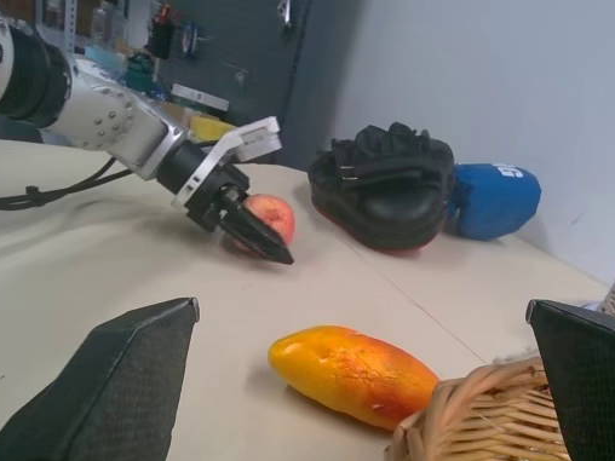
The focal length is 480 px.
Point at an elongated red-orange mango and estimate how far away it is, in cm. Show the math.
Position in the image: (342, 368)
Edges: (335, 409), (366, 335)
Apparent span = √((366 − 335)² + (409 − 335)²) = 80 px
True span ≈ 4.8 cm
Distance = focal length × true span ÷ apparent span = 480 × 4.8 ÷ 80 = 28.8 cm
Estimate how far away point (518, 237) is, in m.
0.822
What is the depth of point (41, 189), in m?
0.458
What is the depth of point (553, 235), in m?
0.778
